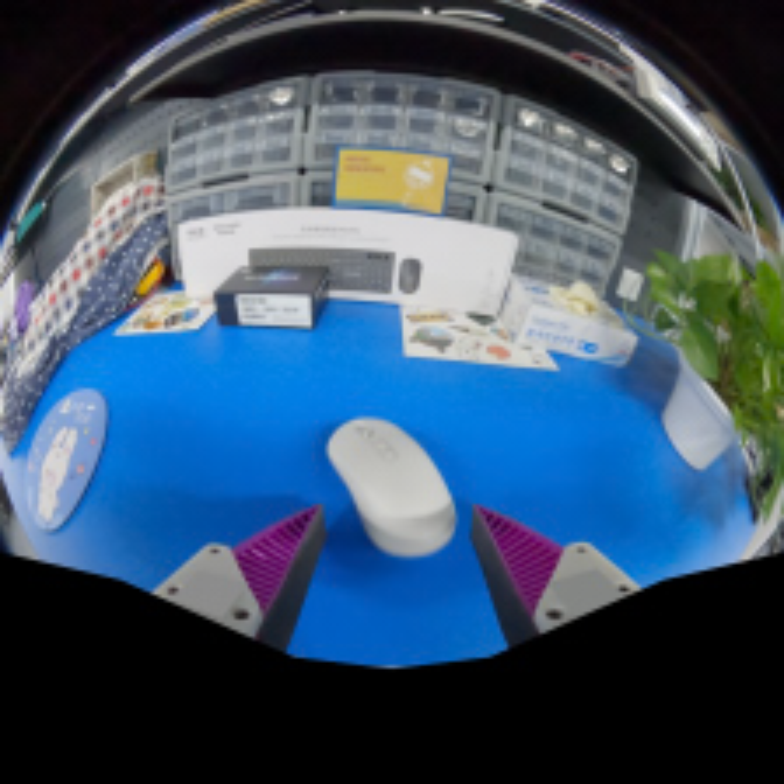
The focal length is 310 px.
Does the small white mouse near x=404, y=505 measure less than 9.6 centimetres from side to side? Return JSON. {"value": true}
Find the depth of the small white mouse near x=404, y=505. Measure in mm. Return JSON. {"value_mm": 180}
